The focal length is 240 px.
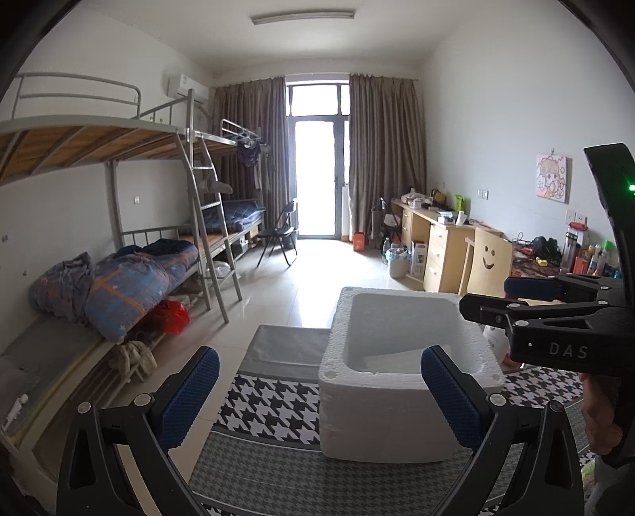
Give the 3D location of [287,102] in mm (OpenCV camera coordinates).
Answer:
(-491, -2704, 3085)

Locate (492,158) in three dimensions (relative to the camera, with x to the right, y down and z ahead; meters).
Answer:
(1.540, -1.050, 1.586)

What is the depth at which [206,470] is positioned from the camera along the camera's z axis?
0.212 meters

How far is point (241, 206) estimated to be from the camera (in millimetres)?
3367

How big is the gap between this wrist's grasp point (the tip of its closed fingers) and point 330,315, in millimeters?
1833

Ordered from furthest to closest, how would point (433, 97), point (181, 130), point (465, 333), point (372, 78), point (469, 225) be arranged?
point (372, 78) → point (433, 97) → point (469, 225) → point (181, 130) → point (465, 333)

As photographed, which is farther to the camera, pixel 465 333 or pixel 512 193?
pixel 512 193

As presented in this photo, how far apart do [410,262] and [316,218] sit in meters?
1.851

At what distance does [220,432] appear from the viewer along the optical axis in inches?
10.81

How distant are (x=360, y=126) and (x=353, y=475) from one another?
3.846m

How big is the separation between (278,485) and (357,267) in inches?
107.43

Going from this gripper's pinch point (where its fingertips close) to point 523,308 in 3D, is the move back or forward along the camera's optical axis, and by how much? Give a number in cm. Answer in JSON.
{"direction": "back", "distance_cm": 2.9}

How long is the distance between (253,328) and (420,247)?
1824mm

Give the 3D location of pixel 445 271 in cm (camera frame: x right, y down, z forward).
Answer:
(100.2, -4.1, 175.8)

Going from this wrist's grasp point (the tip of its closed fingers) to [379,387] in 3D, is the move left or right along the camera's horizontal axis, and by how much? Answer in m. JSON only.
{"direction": "right", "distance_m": 0.048}

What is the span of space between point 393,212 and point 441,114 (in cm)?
158.7

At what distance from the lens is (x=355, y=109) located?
300.6 cm

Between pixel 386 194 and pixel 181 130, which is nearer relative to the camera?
pixel 181 130

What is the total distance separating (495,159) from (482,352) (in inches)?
87.07

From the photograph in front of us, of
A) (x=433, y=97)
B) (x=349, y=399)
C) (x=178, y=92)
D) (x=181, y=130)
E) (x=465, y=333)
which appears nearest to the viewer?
(x=349, y=399)

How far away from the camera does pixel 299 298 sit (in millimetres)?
2196

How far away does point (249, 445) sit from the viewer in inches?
10.28

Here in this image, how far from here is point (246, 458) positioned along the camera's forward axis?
9.47 inches

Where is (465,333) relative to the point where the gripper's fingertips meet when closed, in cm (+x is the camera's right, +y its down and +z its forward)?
(16.7, 3.1, 10.9)

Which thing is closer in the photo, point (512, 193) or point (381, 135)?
point (512, 193)

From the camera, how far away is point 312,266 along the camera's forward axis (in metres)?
2.905

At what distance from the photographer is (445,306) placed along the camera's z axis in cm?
30.0
